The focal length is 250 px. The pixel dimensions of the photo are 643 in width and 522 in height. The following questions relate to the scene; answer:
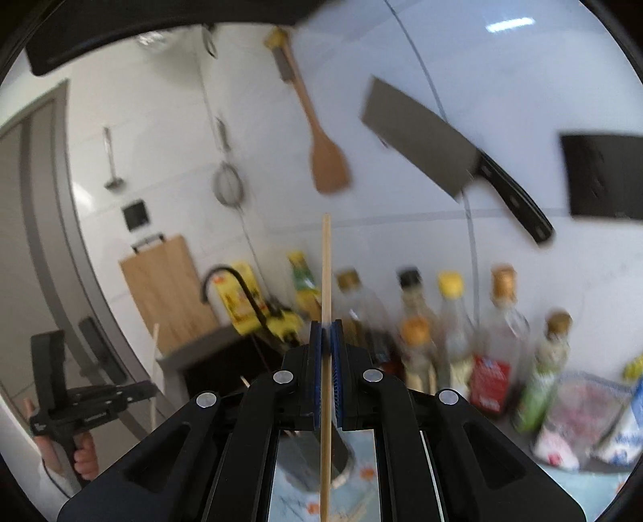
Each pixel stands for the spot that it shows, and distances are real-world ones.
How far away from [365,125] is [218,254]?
720 mm

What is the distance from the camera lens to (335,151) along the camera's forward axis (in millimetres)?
392

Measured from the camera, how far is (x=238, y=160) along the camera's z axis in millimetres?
712

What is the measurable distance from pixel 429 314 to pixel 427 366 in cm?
7.9

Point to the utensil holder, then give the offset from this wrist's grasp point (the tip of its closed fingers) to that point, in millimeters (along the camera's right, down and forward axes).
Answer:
[346,462], offset (38, 263, 161)

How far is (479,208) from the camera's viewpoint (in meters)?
0.255

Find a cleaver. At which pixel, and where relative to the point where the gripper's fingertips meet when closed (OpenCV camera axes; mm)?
(434,153), offset (141, -179, 132)

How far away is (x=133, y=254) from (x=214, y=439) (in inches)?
33.67

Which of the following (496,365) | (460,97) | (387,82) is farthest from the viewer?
(387,82)

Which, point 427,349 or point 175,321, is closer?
point 427,349

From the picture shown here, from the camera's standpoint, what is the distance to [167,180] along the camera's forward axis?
72.1 cm

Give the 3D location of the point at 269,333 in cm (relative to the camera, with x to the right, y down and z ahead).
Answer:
(-17.4, 22.4, 80.8)

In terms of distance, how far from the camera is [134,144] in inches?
24.44

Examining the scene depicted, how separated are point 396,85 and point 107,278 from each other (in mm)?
951

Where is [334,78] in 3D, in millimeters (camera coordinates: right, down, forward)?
(24, -310, 319)

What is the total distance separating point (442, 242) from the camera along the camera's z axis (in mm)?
319

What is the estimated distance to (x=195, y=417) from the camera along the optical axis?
0.061m

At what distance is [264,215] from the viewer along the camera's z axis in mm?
723
